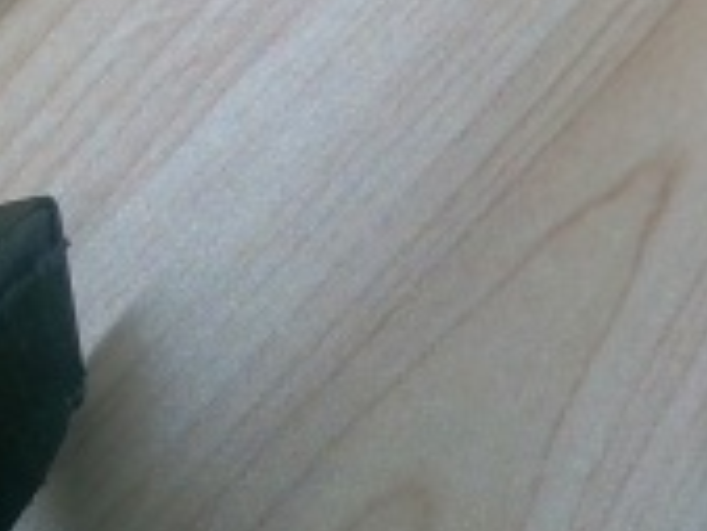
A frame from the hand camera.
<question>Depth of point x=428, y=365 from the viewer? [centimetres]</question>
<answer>9.9</answer>
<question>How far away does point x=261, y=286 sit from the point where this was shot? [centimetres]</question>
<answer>10.4</answer>
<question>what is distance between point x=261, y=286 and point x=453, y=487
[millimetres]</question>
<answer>31</answer>
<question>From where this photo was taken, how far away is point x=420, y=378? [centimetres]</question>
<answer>9.9</answer>
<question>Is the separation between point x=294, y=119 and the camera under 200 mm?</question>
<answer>yes</answer>
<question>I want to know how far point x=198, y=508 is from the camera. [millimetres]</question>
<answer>95</answer>
